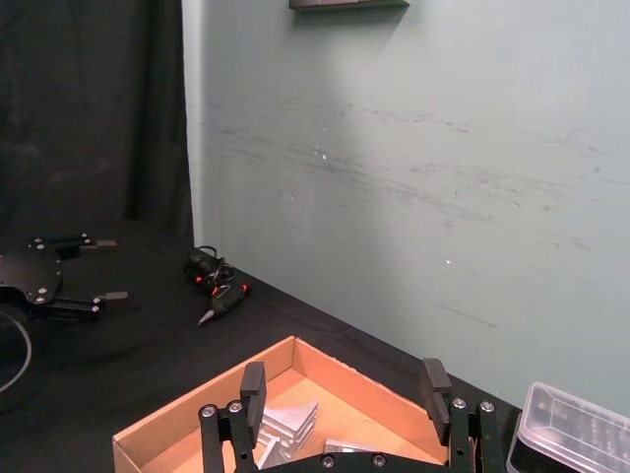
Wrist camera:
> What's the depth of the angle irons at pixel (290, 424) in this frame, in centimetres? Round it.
32 centimetres.
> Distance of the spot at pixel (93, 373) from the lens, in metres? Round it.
0.39 metres.
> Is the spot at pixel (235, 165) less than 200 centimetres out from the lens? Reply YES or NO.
YES.
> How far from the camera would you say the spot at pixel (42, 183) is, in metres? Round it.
0.78 metres.
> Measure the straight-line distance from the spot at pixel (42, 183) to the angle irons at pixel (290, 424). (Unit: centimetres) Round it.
75 centimetres.
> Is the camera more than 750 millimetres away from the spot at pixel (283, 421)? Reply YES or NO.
NO.
